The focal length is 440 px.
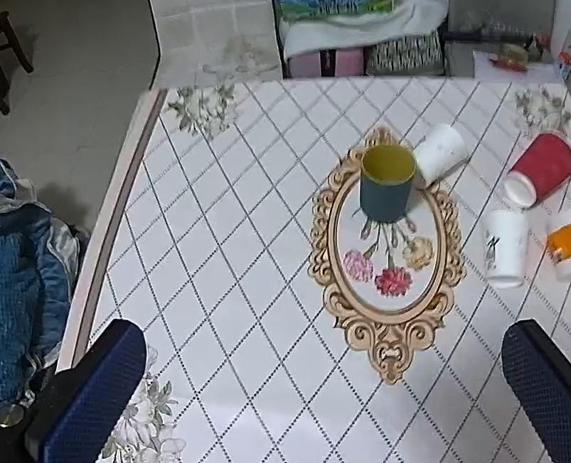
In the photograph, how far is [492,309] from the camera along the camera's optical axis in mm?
522

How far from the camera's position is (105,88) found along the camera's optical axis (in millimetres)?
1979

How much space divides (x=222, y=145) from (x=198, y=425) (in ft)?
1.459

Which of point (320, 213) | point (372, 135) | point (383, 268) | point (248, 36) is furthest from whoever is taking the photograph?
point (248, 36)

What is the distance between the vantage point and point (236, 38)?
51.90 inches

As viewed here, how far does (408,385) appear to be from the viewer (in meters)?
0.487

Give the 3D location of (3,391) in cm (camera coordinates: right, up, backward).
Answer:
(-66.2, -38.5, -81.4)

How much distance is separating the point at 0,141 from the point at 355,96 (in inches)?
78.04

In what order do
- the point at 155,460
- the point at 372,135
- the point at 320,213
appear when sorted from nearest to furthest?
the point at 155,460, the point at 320,213, the point at 372,135

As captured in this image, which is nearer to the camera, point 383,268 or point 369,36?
point 383,268

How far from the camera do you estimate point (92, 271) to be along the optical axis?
612 millimetres

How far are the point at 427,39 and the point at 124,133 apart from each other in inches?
51.35

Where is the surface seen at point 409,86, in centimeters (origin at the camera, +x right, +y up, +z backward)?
(22.8, 26.6, -74.8)

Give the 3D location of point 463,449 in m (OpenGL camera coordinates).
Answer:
(0.202, -0.260, -0.435)

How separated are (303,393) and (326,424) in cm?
4.7

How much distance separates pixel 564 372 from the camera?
0.083m

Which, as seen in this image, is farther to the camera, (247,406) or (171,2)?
(171,2)

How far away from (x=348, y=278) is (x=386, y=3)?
0.936 m

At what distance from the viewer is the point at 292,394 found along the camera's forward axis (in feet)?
1.633

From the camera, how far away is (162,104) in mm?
787

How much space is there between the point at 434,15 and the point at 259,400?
4.098ft

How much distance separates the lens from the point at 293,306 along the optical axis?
0.559 metres

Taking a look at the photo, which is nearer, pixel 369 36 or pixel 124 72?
pixel 369 36
